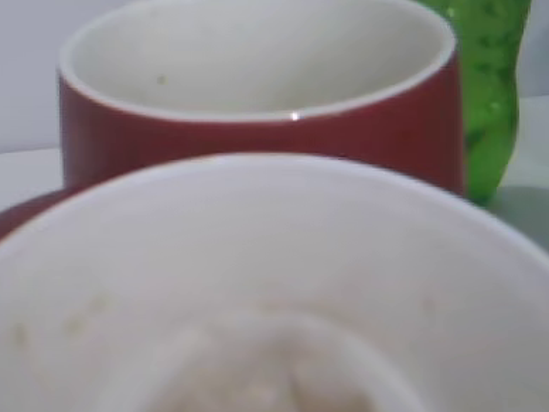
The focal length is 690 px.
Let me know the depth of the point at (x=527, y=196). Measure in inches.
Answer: 9 inches
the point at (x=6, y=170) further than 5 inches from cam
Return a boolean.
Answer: true
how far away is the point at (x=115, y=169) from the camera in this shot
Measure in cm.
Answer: 12 centimeters
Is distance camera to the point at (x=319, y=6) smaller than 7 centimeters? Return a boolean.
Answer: false
